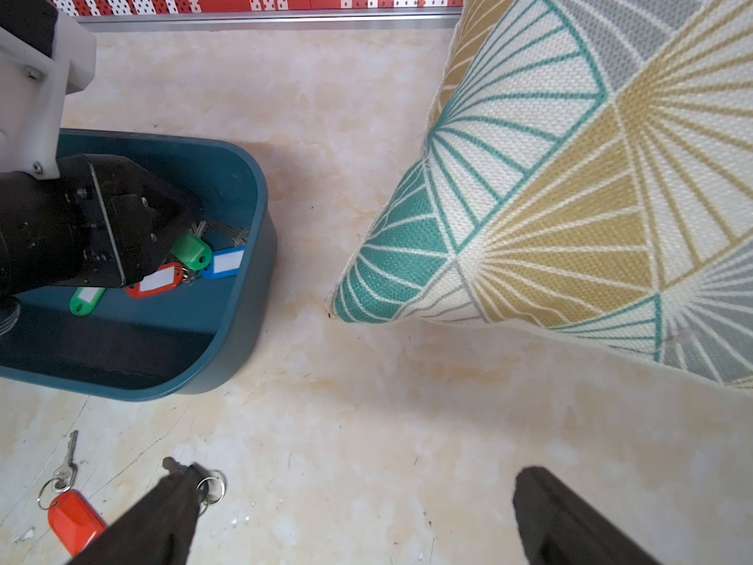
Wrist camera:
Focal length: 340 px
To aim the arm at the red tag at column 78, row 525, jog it 18 cm to the left and 13 cm down.
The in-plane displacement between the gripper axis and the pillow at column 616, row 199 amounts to 10 cm to the right and 6 cm up.
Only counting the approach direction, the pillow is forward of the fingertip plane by 7 cm.
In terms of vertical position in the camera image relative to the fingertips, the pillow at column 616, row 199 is further up.
